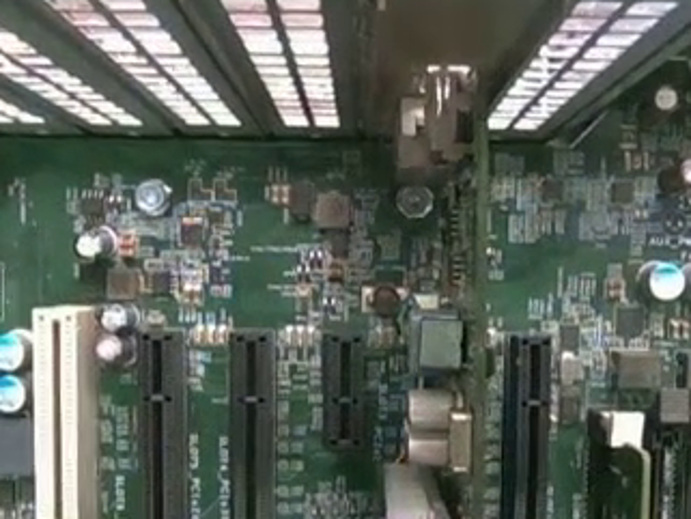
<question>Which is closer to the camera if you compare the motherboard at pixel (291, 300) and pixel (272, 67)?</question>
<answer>pixel (272, 67)</answer>
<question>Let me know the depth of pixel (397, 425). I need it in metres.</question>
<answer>0.188 metres</answer>
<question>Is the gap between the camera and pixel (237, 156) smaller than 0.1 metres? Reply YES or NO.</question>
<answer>NO</answer>
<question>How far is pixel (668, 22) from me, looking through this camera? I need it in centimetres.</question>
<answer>10.5 centimetres</answer>
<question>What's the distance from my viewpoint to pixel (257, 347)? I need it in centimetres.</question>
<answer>18.6 centimetres</answer>
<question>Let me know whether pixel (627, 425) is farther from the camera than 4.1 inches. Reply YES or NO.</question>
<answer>YES</answer>
